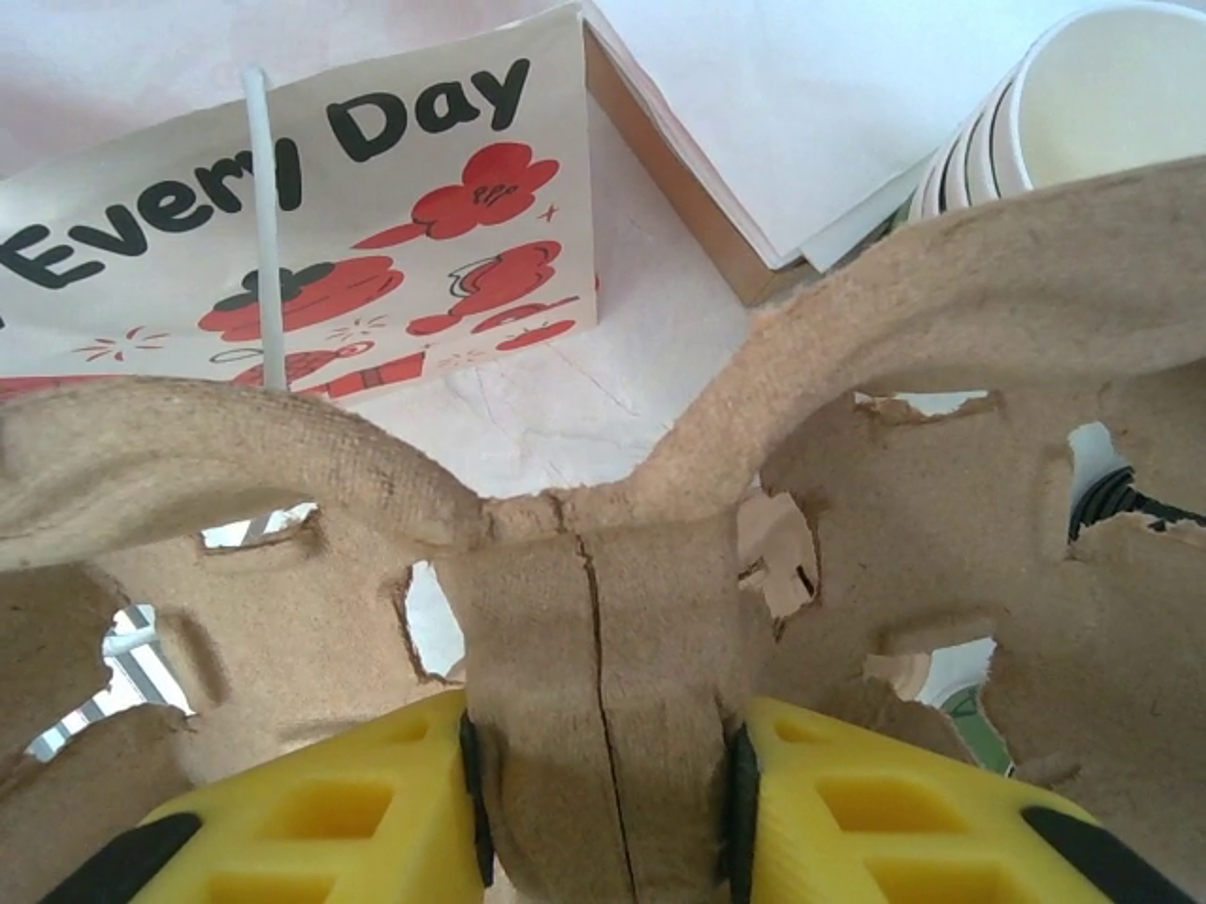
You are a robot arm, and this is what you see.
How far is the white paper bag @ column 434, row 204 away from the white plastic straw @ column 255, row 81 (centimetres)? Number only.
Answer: 6.2
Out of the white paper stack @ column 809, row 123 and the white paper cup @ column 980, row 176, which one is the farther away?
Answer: white paper stack
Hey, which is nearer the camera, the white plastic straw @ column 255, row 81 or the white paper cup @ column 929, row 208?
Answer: white plastic straw
